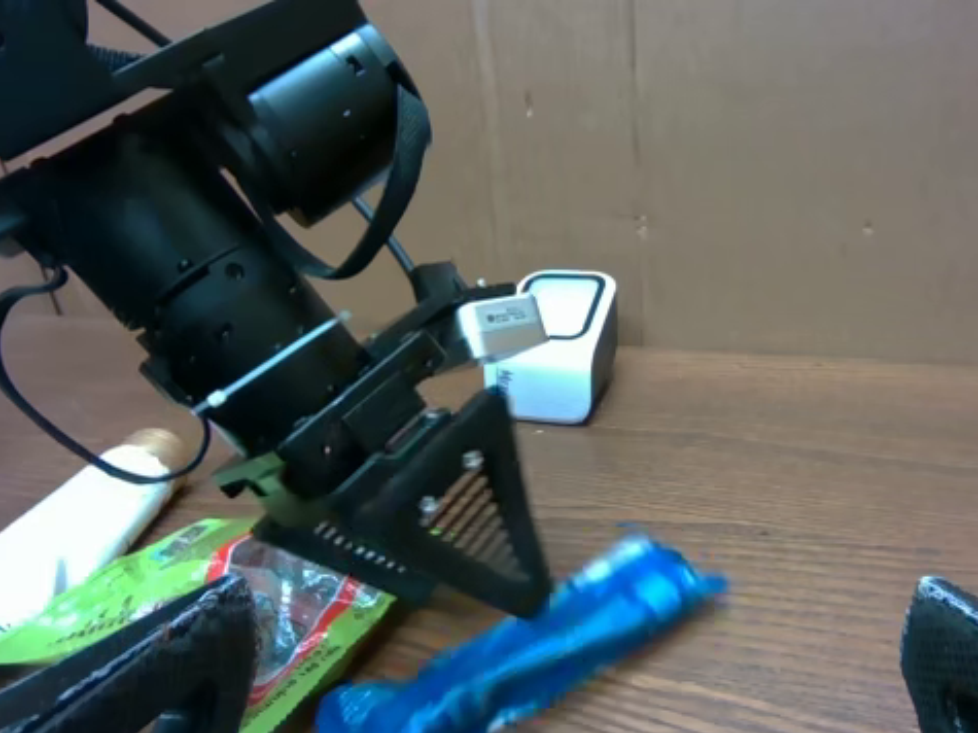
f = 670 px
[request] In the approach direction, what's the distance between the fingertips and the blue wrapper located at (493, 680)?
[reply] Approx. 117 mm.
[request] Where is the green snack bag located at (320, 608) left-right relative to the gripper fingers, and how far?
[reply] Should be 130 mm to the left.
[request] What's the horizontal offset of the blue wrapper located at (493, 680) from the tool tip in this view?
[reply] Best guess: 34 mm to the left.
[request] How far ahead of the fingertips, along the gripper's axis, is the green snack bag located at (320, 608)?
[reply] Estimated 182 mm.
[request] How far is it, along the gripper's heading, from the fingertips to the white tube located at (81, 526)?
[reply] Approx. 242 mm.
